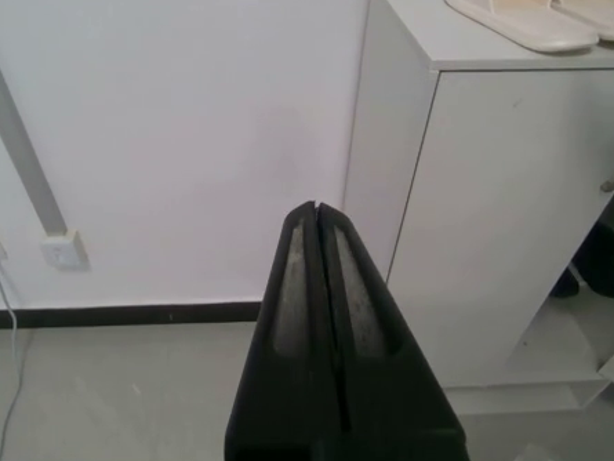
Of the point at x=447, y=130 and the point at x=182, y=374, the one nearer the lens is the point at x=447, y=130.
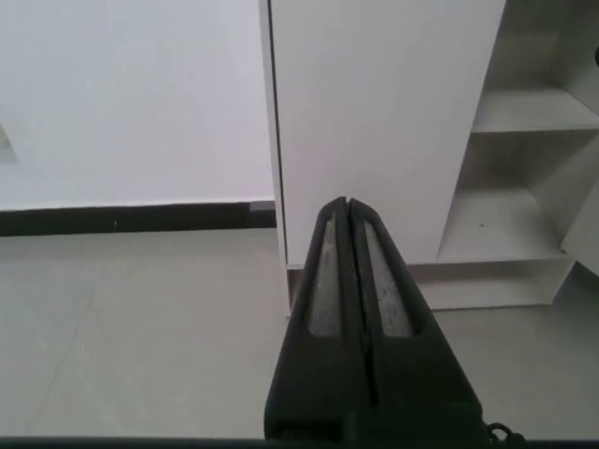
Of the point at x=247, y=303 and the point at x=31, y=243, the one nearer the lens is the point at x=247, y=303.
